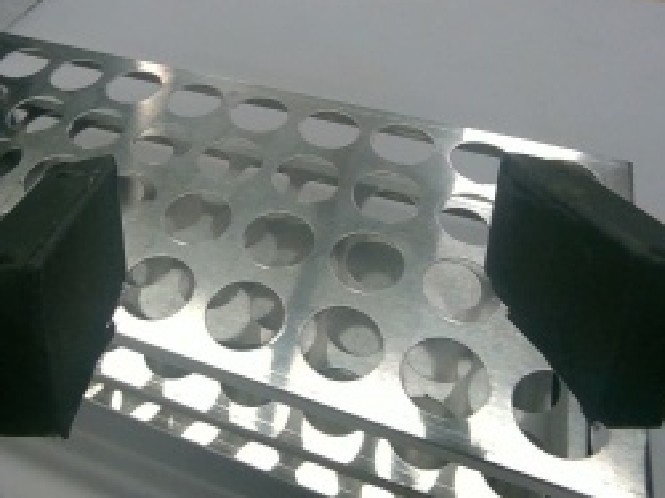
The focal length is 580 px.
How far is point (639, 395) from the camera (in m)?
0.07
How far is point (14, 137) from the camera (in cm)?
18.3
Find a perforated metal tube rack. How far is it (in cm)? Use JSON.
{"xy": [323, 352], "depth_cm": 13.2}
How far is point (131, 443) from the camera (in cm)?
19.0
